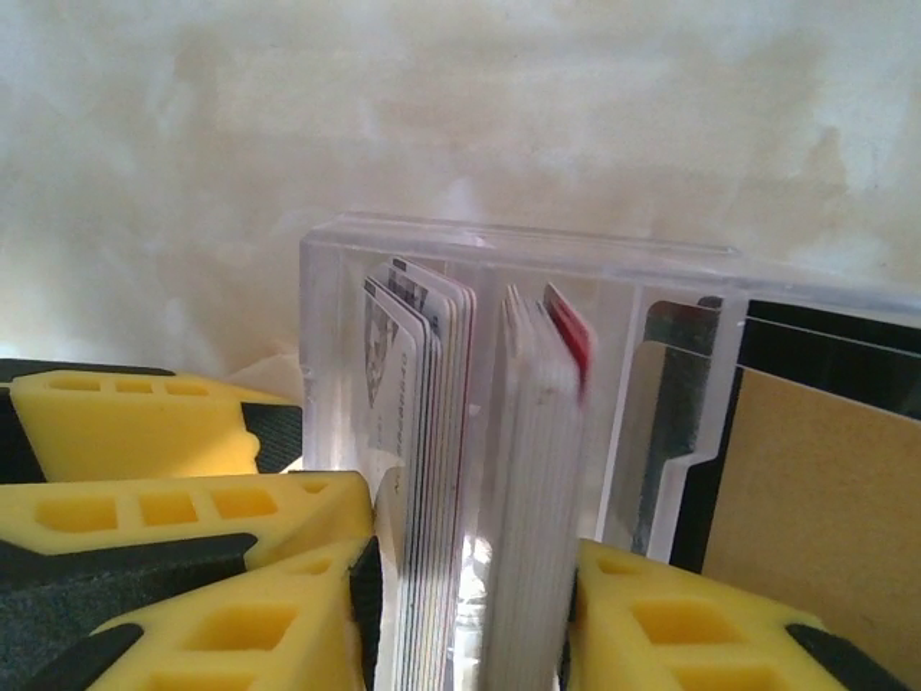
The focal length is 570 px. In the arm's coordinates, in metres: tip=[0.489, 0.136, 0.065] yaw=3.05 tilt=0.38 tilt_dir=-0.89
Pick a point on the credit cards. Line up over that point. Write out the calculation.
Credit cards: at (433, 432)
Where the gripper would land: (464, 565)
Offset right in the image ≈ -0.005 m
Offset up in the image ≈ 0.023 m
Image right, in the arm's axes = (cos(yaw), sin(yaw)) = (cos(3.05), sin(3.05)) = (-0.996, 0.091)
Image up, in the arm's axes = (-sin(yaw), cos(yaw)) = (-0.091, -0.996)
Move = offset right · image right + offset up · image up = -0.005 · (-0.996, 0.091) + 0.023 · (-0.091, -0.996) = (0.003, -0.023) m
Target = tip + move = (0.489, 0.136) + (0.003, -0.023) = (0.492, 0.113) m
Length of the move = √(0.003² + (-0.023)²) = 0.023 m
Lined up before moving (within 0.02 m)? 0.023 ≥ 0.02, so no
